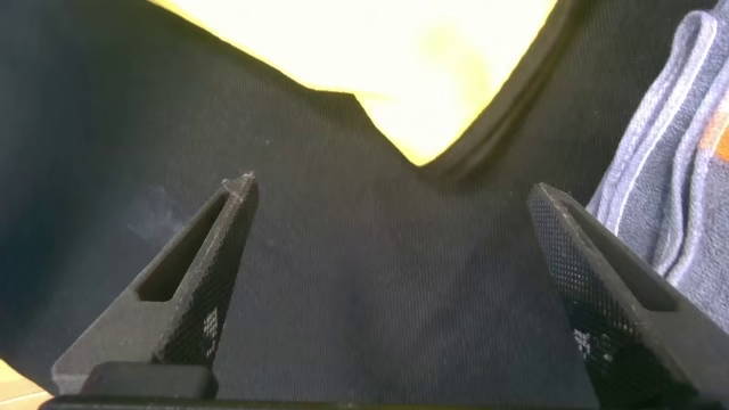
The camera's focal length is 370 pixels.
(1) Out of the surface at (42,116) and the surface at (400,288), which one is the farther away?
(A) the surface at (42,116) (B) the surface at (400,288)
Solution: A
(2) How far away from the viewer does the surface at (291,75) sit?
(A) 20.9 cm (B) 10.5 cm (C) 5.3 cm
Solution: A
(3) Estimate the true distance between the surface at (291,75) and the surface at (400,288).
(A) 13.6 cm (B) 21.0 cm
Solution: A
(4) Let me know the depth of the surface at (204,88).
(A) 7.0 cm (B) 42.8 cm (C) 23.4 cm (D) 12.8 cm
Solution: C
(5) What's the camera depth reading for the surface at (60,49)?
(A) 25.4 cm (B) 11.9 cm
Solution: A
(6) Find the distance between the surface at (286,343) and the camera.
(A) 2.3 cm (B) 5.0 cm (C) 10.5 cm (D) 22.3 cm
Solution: D
